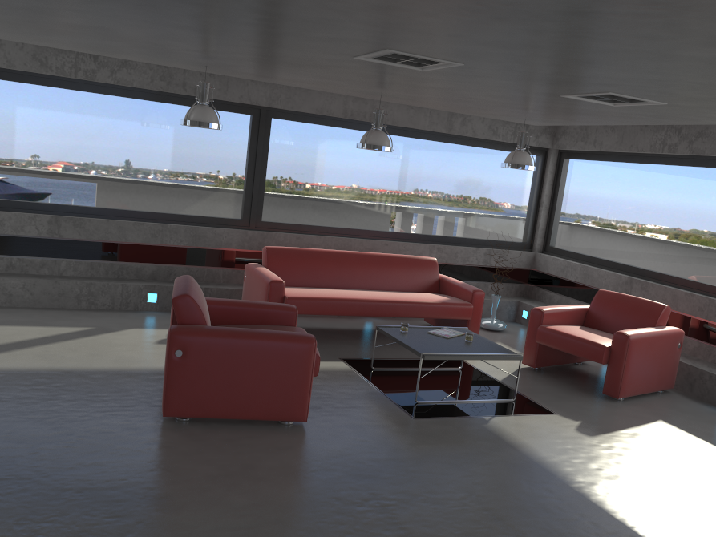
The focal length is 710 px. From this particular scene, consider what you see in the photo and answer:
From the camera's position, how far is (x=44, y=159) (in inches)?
306

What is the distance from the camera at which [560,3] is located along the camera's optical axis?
2878 millimetres

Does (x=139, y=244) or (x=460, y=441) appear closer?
(x=460, y=441)

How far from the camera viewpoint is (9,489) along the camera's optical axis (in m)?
3.74

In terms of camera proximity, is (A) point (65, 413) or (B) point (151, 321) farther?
(B) point (151, 321)

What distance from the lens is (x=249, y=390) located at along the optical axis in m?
4.97

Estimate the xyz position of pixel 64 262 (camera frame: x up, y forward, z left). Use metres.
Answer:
(0.07, 7.91, 3.28)

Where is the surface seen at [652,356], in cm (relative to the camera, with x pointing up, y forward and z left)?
(-85, 689, -284)

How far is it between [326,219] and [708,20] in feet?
21.6

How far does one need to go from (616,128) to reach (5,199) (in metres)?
7.27

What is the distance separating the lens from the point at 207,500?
3884 mm

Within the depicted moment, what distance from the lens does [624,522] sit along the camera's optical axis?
4.25 meters

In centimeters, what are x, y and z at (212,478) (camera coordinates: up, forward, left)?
(-123, 416, 86)

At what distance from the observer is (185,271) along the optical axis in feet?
27.7

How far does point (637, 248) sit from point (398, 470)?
554 centimetres

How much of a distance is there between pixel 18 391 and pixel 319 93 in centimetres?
509

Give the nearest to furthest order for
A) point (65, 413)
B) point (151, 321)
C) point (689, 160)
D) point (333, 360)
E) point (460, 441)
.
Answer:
point (65, 413)
point (460, 441)
point (333, 360)
point (151, 321)
point (689, 160)

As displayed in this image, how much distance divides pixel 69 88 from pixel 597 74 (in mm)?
5698

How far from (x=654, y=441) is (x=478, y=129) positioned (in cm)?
513

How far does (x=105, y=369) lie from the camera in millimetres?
5862

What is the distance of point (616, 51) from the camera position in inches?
146

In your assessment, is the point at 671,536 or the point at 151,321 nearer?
the point at 671,536

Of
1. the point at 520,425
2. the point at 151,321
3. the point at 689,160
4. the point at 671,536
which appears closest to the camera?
the point at 671,536
